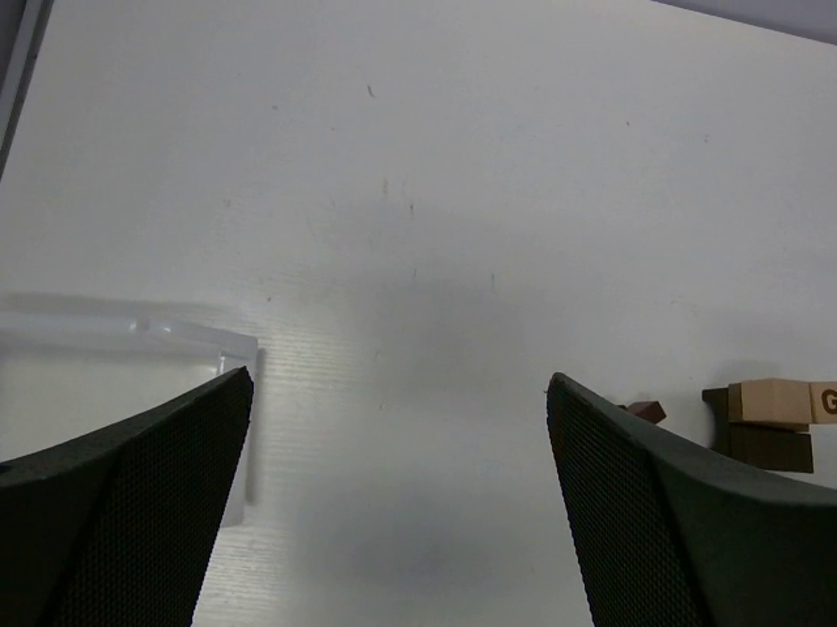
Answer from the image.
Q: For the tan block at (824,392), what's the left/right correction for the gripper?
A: right 29.7 cm
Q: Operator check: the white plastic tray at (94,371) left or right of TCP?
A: left
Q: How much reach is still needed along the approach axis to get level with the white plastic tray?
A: 10.9 cm
